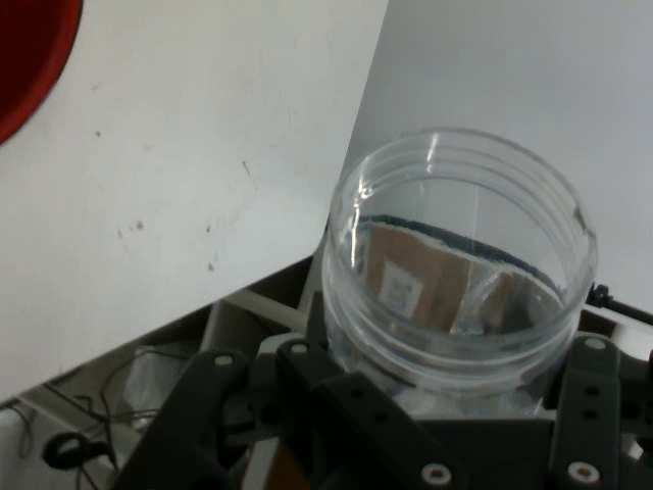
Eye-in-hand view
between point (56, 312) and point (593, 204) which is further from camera Point (593, 204)
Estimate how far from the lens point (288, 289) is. 138.9 centimetres
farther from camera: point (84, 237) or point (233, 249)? Point (233, 249)
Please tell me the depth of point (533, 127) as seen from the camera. 100.2 centimetres
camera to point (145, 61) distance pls 40.0 centimetres
